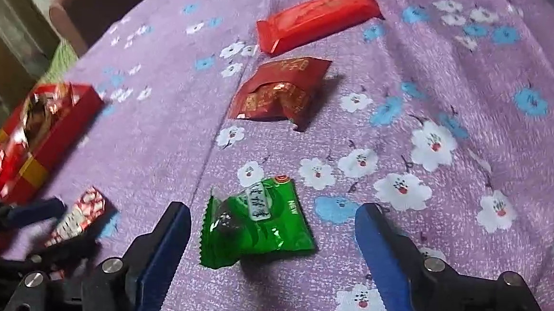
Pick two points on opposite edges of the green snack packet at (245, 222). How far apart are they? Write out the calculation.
Physical size ≈ 4.7 cm
Opposite edges: (201, 231), (302, 211)
Size in the image = sqrt((302 - 201)^2 + (231 - 211)^2) = 103 px
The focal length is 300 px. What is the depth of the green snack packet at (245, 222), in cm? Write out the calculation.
Distance = focal length * physical size / size in the image = 300 * 4.7 / 103 = 13.7 cm
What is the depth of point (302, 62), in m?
0.19
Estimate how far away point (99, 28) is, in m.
1.29
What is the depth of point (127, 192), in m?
0.20
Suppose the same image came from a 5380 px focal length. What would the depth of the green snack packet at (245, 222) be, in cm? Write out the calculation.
Distance = focal length * physical size / size in the image = 5380 * 4.7 / 103 = 245.5 cm
